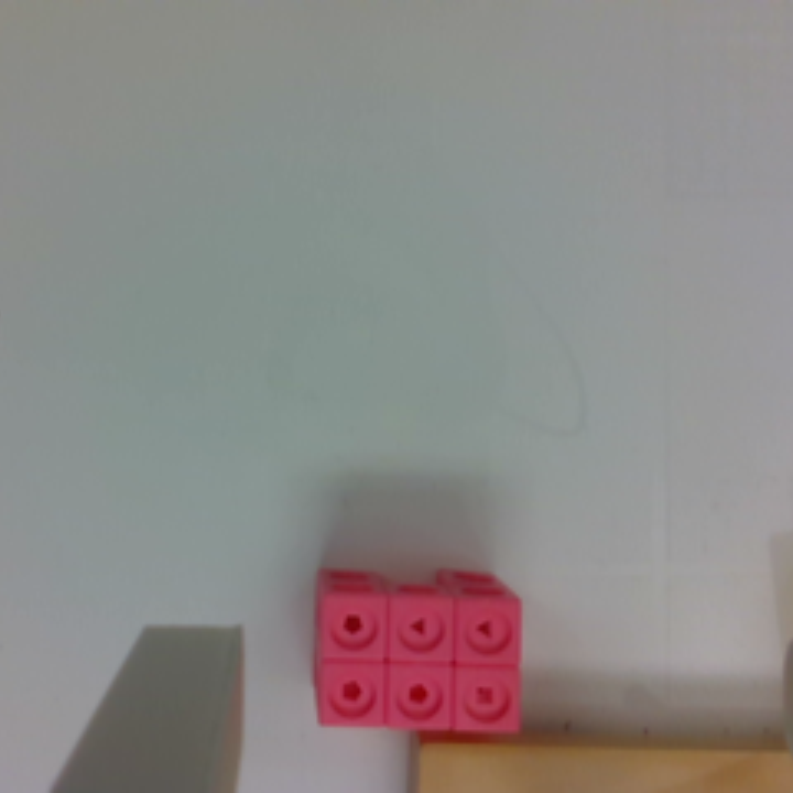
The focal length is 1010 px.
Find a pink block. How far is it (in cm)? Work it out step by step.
Position in the image: (487, 688)
Endpoints: (457, 700), (520, 700)
Size in pixels = 520 - 457 = 63 px
Actual size ≈ 1.8 cm
Distance = focal length · actual size / size in pixels = 1010 · 1.8 / 63 = 28.9 cm
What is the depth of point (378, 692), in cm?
29.6
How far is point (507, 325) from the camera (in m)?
0.331
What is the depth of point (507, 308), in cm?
33.1
